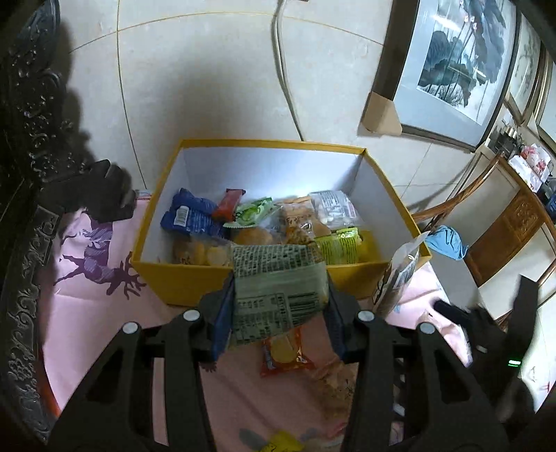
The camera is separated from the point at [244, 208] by 12.9 in.
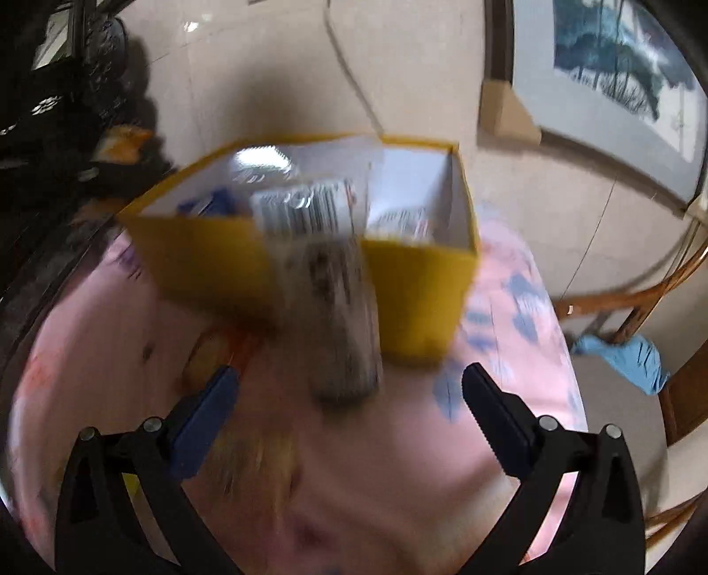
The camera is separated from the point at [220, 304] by 8.9 in.
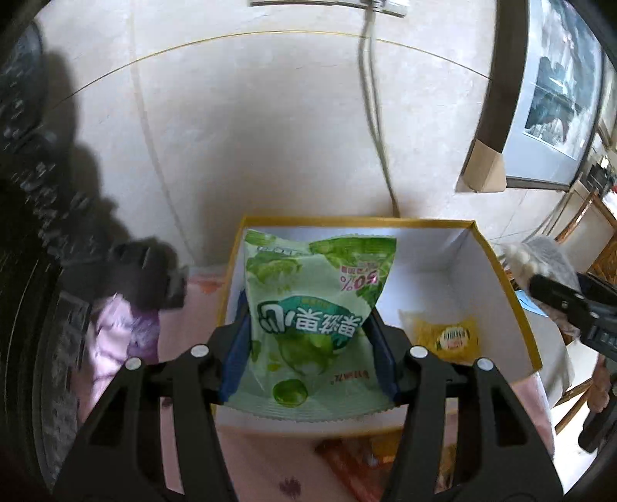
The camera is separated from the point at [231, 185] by 11.1 in.
